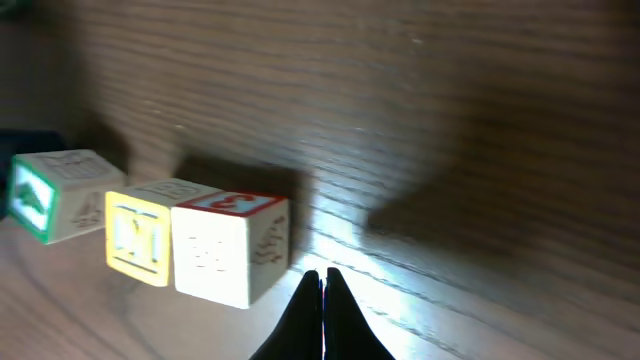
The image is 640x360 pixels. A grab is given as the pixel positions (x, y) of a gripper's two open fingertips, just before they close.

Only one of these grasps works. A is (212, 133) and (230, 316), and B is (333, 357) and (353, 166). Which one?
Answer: A

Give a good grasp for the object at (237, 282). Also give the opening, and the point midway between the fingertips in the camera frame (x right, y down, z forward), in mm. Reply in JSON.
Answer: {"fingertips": [[144, 173], [291, 303]], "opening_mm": 83, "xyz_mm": [-42, 22, 131]}

